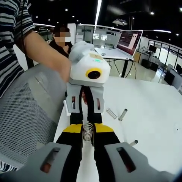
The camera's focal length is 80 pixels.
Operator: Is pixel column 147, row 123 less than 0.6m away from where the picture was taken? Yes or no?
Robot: yes
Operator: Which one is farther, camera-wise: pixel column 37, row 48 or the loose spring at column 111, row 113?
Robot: loose spring at column 111, row 113
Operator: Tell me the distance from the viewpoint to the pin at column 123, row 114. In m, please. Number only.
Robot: 0.25
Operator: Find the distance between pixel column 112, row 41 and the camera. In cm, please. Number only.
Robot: 457
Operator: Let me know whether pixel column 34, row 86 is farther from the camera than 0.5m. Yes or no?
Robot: no
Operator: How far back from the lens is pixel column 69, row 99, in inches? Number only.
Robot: 6
